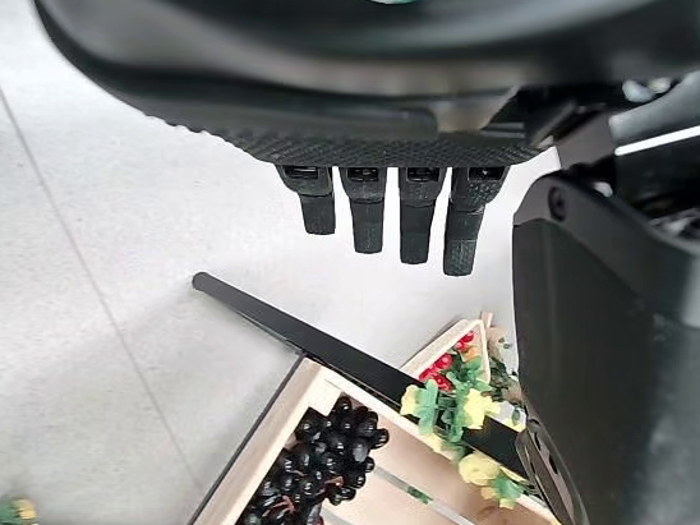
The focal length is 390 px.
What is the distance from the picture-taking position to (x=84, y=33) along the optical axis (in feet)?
0.181

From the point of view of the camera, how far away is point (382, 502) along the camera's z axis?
420 mm

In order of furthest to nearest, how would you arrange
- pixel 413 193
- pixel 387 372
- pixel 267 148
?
pixel 387 372
pixel 413 193
pixel 267 148

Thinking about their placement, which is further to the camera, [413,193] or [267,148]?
[413,193]

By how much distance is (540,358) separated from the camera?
76mm

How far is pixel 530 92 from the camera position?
6.1 centimetres

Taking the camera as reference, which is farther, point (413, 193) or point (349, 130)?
point (413, 193)

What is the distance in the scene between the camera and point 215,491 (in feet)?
1.068

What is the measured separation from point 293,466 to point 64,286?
0.394 m

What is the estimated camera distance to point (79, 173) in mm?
525

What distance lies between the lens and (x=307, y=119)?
62 millimetres

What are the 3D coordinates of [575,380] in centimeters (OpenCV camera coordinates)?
(4.0, 2.1, 6.5)

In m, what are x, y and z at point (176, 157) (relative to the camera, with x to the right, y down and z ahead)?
(-0.245, -0.149, 0.596)

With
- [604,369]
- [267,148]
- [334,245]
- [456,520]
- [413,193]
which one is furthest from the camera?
[334,245]

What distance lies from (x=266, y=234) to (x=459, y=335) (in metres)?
0.696

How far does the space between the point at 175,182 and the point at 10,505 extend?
48.2cm

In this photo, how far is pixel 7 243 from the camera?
0.492m

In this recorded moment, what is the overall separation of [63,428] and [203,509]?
1.215 feet

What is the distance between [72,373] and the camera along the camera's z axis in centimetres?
55.9

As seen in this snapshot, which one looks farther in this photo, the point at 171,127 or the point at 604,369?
the point at 171,127

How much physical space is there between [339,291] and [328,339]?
47.1 centimetres

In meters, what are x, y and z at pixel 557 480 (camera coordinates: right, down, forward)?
(0.046, 0.048, 0.079)

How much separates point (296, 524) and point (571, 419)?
1.173ft
